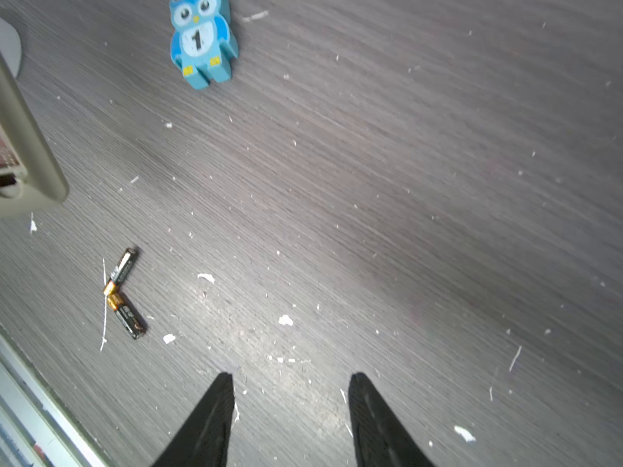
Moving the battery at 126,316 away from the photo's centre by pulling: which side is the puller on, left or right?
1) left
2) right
1)
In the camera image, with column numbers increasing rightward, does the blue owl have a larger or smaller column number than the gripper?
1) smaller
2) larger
1)
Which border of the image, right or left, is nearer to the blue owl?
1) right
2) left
2)
